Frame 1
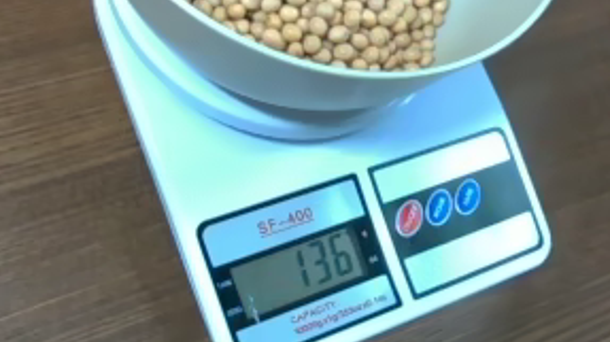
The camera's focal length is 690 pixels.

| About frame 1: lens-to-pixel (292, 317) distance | 0.254 meters. |
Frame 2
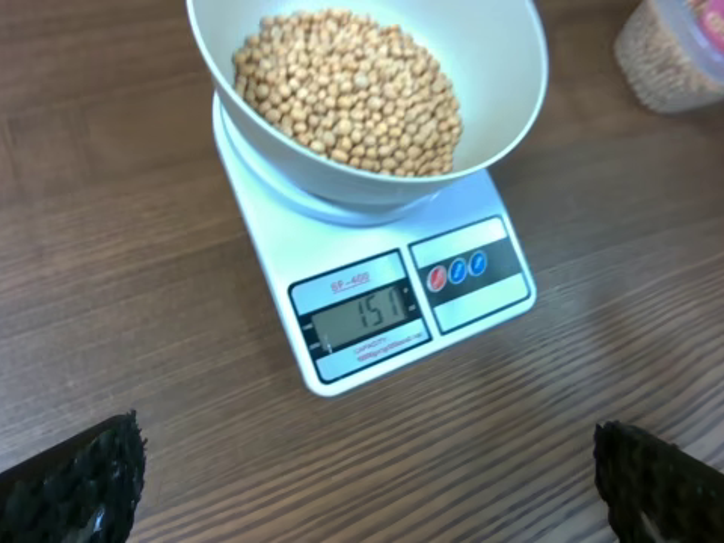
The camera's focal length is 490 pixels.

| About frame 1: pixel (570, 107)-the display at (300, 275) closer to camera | The display at (300, 275). |
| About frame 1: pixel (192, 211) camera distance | 0.253 meters. |
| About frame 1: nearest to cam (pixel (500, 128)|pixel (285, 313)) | Pixel (285, 313). |
